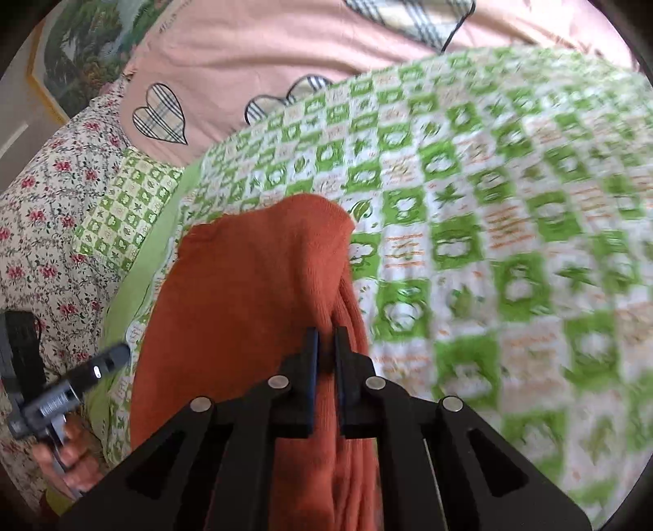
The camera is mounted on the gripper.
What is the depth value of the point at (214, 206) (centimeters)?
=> about 38.1 cm
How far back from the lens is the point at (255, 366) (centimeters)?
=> about 14.7 cm
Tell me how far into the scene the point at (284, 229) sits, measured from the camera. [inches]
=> about 7.8 in
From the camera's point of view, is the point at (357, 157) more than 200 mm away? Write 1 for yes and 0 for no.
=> 1
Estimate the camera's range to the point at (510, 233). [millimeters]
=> about 137 mm
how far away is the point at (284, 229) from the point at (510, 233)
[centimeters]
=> about 17.2 cm
